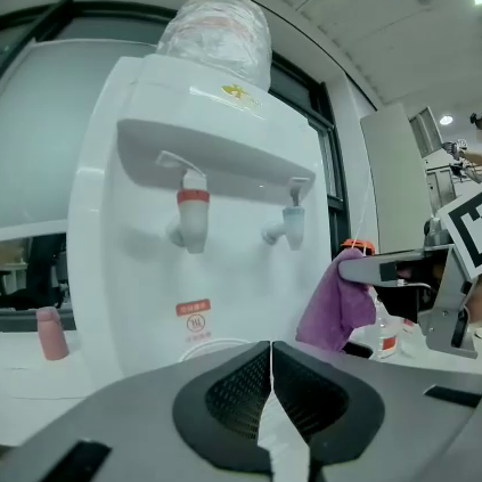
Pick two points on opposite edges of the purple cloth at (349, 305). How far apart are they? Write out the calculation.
Actual span ≈ 8.5 cm
Edges: (315, 289), (375, 318)
Span in pixels = √((375 − 315)² + (318 − 289)²) = 67 px
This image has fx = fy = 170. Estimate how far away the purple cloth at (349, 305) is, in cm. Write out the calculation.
Depth = focal length × actual span ÷ span in pixels = 170 × 8.5 ÷ 67 = 21.6 cm
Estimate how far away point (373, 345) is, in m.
0.633
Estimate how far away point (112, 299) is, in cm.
10.0
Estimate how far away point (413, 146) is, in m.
0.932
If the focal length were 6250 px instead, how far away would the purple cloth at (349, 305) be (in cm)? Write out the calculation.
Depth = focal length × actual span ÷ span in pixels = 6250 × 8.5 ÷ 67 = 792.9 cm
